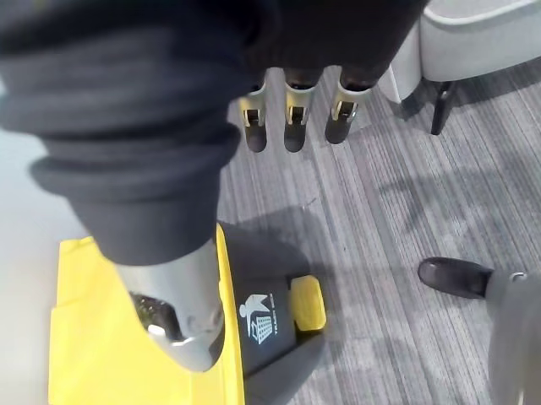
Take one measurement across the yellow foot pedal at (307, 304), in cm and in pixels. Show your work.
Actual size ≈ 11.7 cm
Edges: (303, 277), (311, 331)
Apparent size = √((311 - 303)² + (331 - 277)²) = 55 px
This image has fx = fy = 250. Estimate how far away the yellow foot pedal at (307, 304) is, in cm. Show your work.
Depth = focal length · actual size / apparent size = 250 · 11.7 / 55 = 53.2 cm
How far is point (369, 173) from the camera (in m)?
0.608
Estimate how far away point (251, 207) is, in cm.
74.4
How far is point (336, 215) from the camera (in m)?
0.618
